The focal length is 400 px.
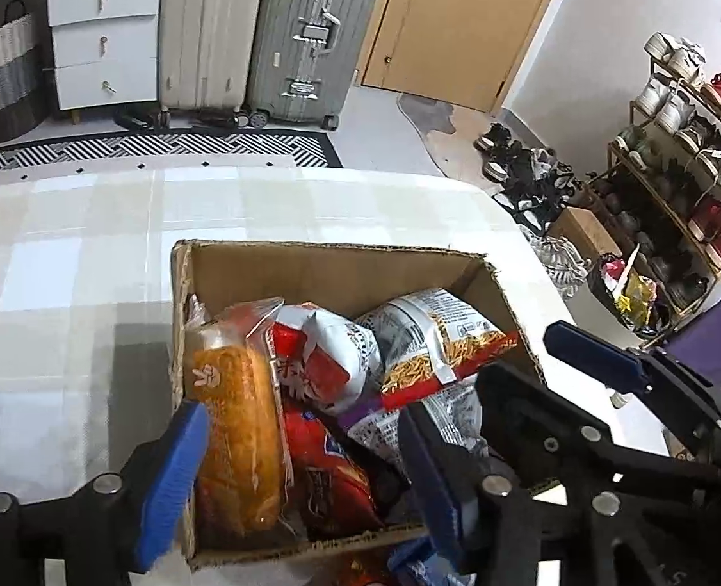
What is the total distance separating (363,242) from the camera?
0.41 meters

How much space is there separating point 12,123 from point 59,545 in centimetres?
176.1

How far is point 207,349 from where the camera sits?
0.19 m

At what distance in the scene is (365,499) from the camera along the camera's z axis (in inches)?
7.78

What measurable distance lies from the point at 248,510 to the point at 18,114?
1.73 metres

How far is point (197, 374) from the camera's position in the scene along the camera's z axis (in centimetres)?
18.4

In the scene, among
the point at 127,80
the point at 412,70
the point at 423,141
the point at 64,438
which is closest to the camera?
the point at 64,438

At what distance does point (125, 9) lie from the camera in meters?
0.84

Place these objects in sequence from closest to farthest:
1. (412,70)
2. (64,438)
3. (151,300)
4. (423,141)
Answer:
(64,438), (151,300), (423,141), (412,70)

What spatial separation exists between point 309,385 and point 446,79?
2662mm

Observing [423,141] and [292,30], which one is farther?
[423,141]

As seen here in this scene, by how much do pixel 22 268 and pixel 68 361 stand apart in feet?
0.39

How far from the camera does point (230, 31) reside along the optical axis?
103.7 centimetres

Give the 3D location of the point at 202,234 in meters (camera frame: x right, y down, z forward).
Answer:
(-0.148, -0.057, 0.350)

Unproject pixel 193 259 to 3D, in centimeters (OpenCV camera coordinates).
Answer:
(-9.8, -2.1, 21.7)

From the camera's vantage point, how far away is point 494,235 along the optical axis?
0.51 meters

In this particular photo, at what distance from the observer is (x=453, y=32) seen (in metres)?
2.06

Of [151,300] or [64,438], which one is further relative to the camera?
[151,300]

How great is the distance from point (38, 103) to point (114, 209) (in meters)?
1.45

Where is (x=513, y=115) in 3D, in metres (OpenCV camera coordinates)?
(1.179, -1.310, 2.572)

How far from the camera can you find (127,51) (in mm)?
984

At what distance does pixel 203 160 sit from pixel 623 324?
1372mm
